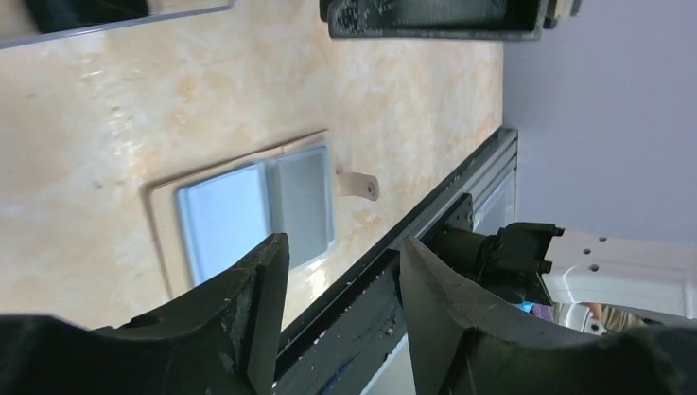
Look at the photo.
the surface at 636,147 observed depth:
0.625 metres
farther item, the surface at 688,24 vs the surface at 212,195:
The surface at 688,24
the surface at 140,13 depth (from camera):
0.207 metres
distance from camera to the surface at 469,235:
0.514 metres
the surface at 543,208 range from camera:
0.770 metres
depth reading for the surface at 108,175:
0.211 metres
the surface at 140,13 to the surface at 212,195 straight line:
0.108 metres
